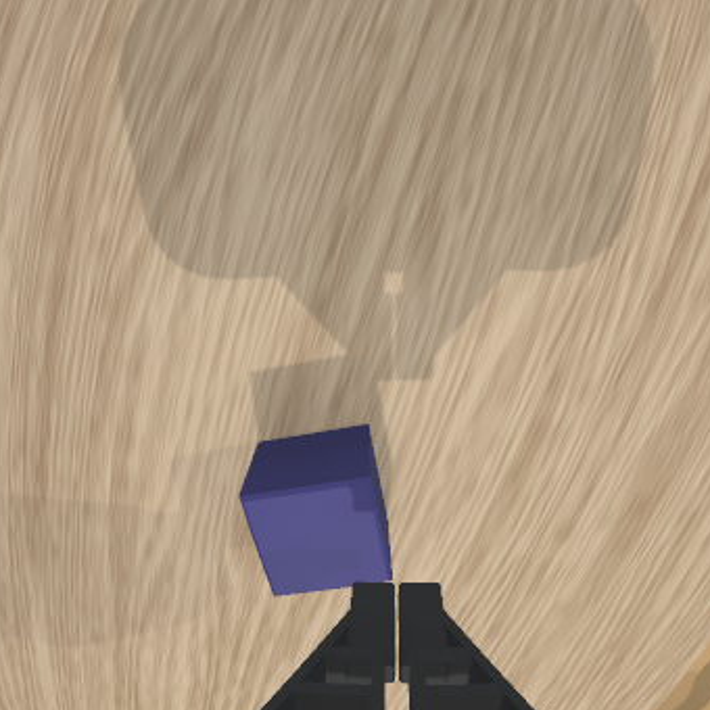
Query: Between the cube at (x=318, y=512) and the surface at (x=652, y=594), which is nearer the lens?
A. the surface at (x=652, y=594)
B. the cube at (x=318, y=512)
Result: B.
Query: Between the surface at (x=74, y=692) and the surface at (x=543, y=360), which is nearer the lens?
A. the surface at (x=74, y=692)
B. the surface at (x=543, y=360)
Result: B.
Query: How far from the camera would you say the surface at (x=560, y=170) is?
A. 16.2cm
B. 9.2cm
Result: A.
